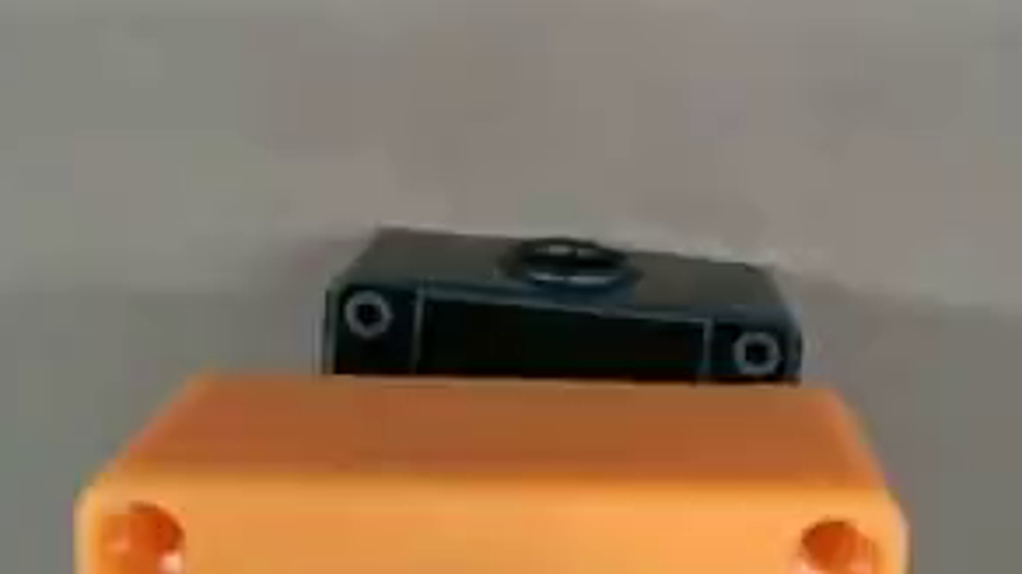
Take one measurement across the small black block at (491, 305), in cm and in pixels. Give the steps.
True size ≈ 6.9 cm
Opposite edges: (327, 302), (793, 313)
Size in pixels = √((793 - 327)² + (313 - 302)²) = 466 px
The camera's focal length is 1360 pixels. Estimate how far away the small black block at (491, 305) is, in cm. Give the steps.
Distance from the camera = focal length × true size / size in pixels = 1360 × 6.9 / 466 = 20.1 cm
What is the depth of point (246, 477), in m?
0.125
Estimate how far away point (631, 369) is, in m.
0.198
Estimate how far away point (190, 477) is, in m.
0.125
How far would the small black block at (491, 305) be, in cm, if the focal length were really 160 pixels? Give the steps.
Distance from the camera = focal length × true size / size in pixels = 160 × 6.9 / 466 = 2.4 cm
